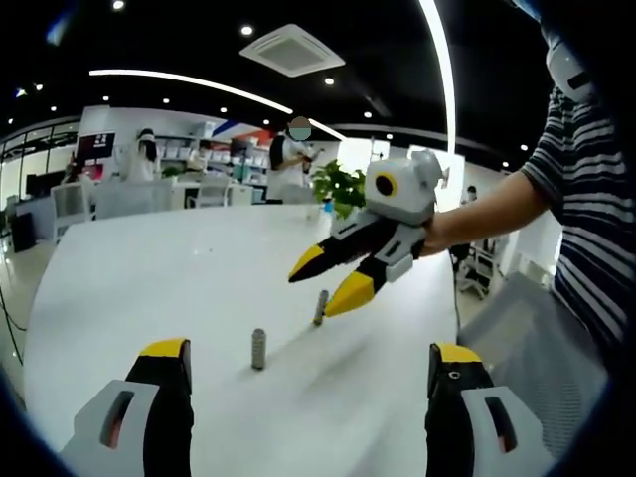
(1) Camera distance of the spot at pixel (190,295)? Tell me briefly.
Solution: The distance from the camera to the spot at pixel (190,295) is 31.5 cm.
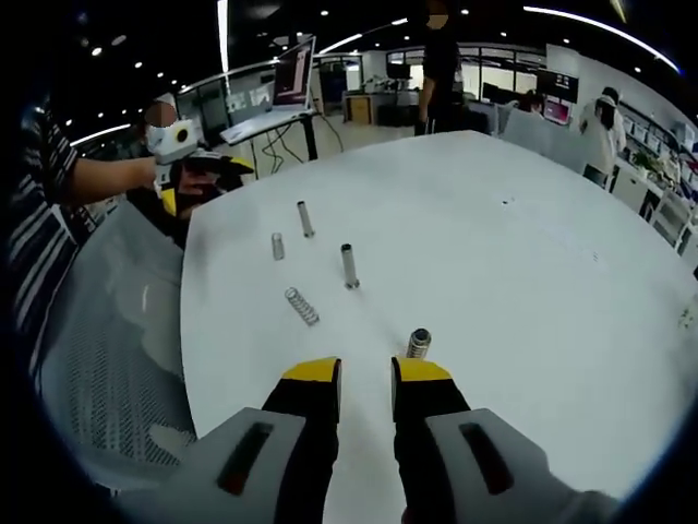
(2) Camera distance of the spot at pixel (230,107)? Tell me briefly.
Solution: The distance from the camera to the spot at pixel (230,107) is 387.2 cm.
